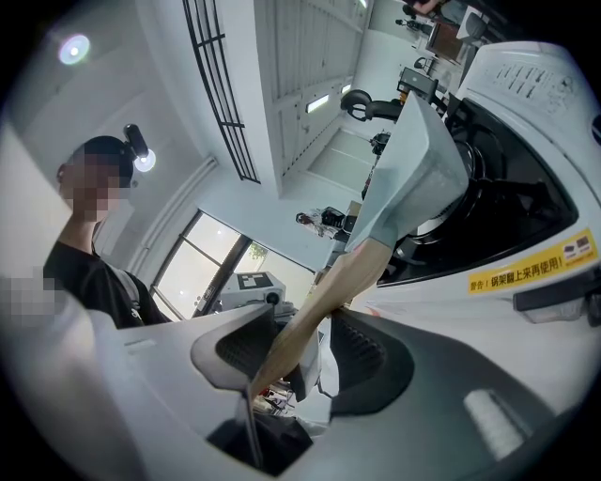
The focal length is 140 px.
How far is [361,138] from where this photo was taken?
4.346m

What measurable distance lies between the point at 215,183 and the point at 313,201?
2.729 m

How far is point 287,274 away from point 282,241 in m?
0.717

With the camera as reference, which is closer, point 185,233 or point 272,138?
point 272,138

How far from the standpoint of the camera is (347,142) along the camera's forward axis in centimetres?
425.0

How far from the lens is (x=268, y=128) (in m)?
1.740

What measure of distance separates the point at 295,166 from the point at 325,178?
867 millimetres

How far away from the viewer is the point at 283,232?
9.907 ft

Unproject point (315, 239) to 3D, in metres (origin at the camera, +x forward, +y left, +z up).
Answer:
(2.966, -0.265, -0.026)

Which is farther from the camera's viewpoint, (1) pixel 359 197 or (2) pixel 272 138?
(1) pixel 359 197

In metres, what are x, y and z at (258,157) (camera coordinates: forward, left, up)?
(2.307, 0.793, 1.460)

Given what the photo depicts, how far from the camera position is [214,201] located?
128.21 inches

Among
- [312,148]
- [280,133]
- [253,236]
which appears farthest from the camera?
[312,148]

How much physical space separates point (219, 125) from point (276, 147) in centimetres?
125.1

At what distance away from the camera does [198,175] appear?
10.165 feet

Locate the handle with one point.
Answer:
(324, 296)

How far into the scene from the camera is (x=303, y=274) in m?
2.970

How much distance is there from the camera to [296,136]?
2.922 m
